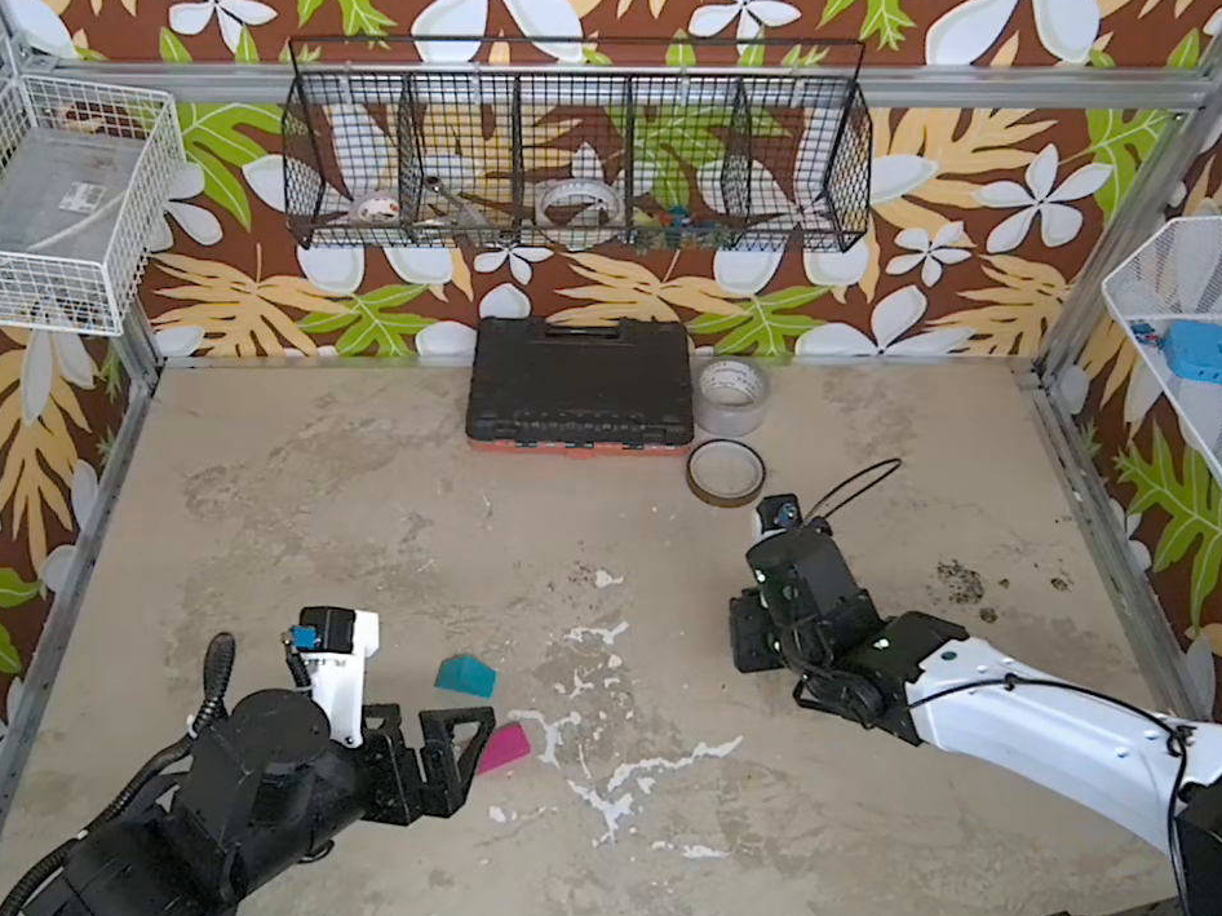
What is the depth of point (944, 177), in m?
1.057
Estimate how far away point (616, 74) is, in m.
0.922
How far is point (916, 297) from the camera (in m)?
1.187
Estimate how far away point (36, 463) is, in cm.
102.0
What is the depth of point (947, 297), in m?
1.184
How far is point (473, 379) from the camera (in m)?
1.157
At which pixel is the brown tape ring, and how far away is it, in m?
(721, 473), 1.106 m
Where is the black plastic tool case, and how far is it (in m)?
(532, 384), 1.155 m
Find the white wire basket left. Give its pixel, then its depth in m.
(40, 203), 0.871 m
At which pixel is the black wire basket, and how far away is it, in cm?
(412, 145), 98.8 cm
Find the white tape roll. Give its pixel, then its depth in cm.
(574, 203), 100.7 cm
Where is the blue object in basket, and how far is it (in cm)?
(1198, 352), 87.7 cm
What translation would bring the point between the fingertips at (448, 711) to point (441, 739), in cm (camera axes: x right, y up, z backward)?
0.6, 0.8, 9.8
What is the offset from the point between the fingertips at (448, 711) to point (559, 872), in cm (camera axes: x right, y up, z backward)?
8.5, -17.6, -12.4
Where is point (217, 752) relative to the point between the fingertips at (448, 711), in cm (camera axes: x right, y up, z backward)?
-9.9, 3.5, 21.3
